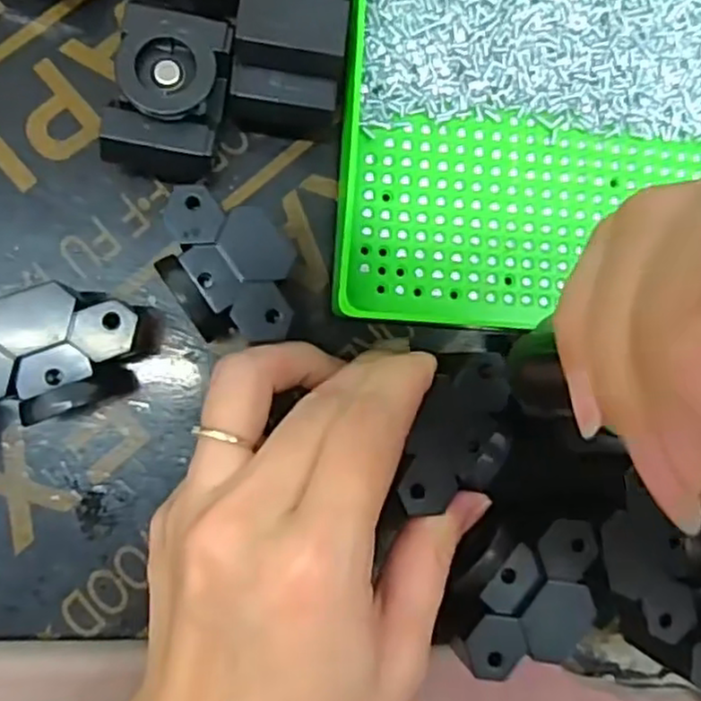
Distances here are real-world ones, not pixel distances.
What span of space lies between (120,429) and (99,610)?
6.3 cm

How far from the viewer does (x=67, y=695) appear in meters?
0.243

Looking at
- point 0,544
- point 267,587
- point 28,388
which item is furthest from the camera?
point 0,544

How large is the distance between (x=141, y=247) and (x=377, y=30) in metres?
0.121

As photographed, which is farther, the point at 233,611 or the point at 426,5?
the point at 426,5

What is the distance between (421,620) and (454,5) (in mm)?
213

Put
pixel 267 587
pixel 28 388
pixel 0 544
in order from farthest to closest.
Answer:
pixel 0 544 → pixel 28 388 → pixel 267 587

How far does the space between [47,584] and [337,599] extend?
0.409ft

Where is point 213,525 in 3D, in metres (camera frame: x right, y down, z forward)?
(-0.036, 0.045, 0.185)

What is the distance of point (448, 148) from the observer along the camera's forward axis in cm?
26.4

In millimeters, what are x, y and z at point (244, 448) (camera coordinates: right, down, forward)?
(-32, 29, 209)

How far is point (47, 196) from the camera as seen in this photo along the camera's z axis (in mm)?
252

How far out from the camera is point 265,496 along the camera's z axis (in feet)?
0.627

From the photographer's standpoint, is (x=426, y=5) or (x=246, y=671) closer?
(x=246, y=671)

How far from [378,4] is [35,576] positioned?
0.241 meters

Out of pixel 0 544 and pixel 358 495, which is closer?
pixel 358 495

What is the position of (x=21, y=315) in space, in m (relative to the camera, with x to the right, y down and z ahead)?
(-0.100, -0.011, 0.210)

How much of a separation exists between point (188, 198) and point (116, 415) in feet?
0.283

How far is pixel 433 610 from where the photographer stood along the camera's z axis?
220 mm

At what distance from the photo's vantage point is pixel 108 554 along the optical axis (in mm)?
252

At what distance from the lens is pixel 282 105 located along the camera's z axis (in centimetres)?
24.1

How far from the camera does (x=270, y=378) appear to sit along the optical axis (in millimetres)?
216

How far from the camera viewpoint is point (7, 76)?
24.9 cm
